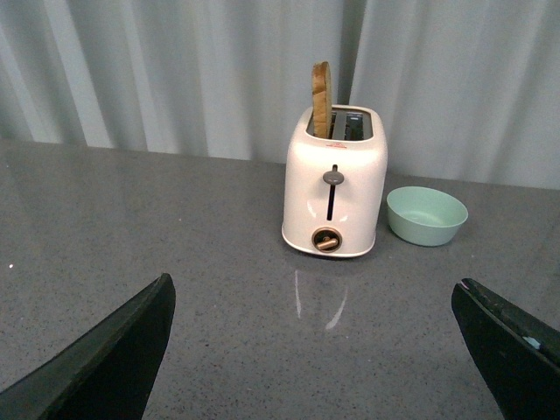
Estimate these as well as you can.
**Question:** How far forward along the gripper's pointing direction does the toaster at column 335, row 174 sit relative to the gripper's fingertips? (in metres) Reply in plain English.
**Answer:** Ignoring sideways offset, the toaster at column 335, row 174 is ahead of the fingertips along the approach axis by 0.284 metres.

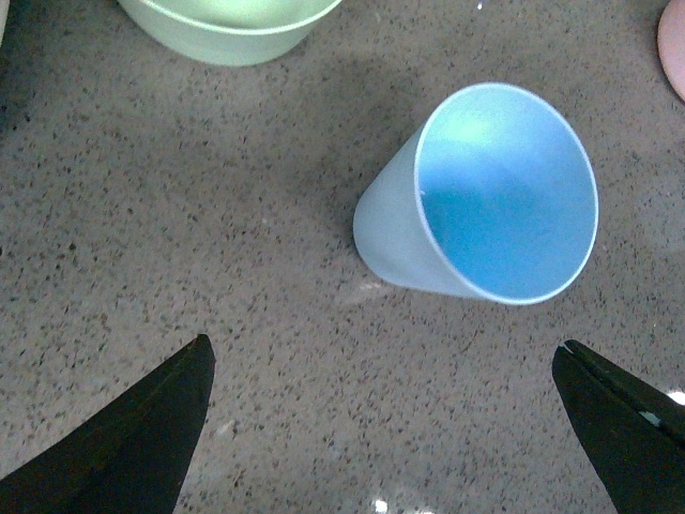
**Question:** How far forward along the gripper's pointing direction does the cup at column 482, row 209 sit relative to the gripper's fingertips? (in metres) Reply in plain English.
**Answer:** Ignoring sideways offset, the cup at column 482, row 209 is ahead of the fingertips along the approach axis by 0.103 metres.

